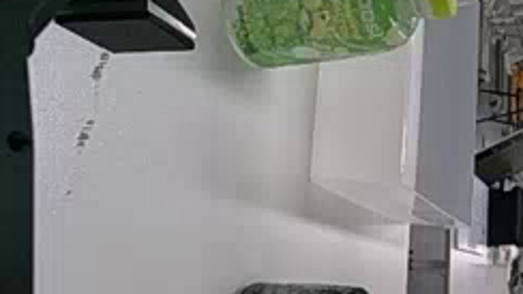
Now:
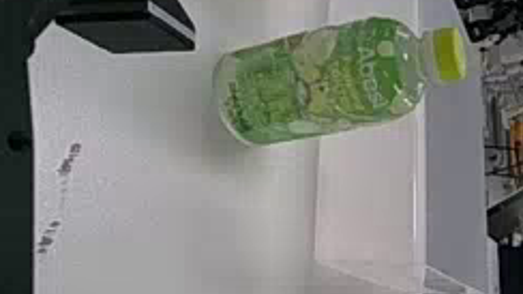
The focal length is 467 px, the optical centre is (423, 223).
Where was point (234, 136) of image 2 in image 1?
[241, 58]
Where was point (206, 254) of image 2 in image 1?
[215, 163]
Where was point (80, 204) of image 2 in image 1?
[110, 108]
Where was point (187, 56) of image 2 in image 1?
out of view
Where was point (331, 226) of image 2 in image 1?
[327, 149]
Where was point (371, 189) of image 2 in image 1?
[365, 117]
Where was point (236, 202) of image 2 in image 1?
[242, 120]
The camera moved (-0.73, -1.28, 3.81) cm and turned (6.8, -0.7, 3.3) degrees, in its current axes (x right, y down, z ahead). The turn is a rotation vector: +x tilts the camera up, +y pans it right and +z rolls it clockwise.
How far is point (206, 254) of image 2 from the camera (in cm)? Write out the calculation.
In image 1: (215, 163)
Lens distortion: small
With the camera's turn undone = (215, 163) rotated by (-6.8, 0.7, -3.3) degrees = (222, 231)
Parallax in y = 231 - 254 = -23 px
Pixels from centre = 231 - 223 = 8 px
Depth = (focal length × move down - pixels from centre × move ahead) / parallax = (467 × (-1.28) - 8 × 3.81) / (-23) = (-597.76 - 30.48) / (-23) = -628.24 / (-23) = 27.3 cm
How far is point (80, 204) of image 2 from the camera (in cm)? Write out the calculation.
In image 1: (110, 108)
Lens distortion: small
With the camera's turn undone = (110, 108) rotated by (-6.8, 0.7, -3.3) degrees = (120, 183)
Parallax in x = 120 - 80 = 40 px
Pixels from centre = 120 - 423 = -303 px
Depth = (focal length × move right - pixels from centre × move ahead) / parallax = (467 × (-0.73) - (-303) × 3.81) / 40 = (-340.91 - (-1154.43)) / 40 = 813.52 / 40 = 20.3 cm
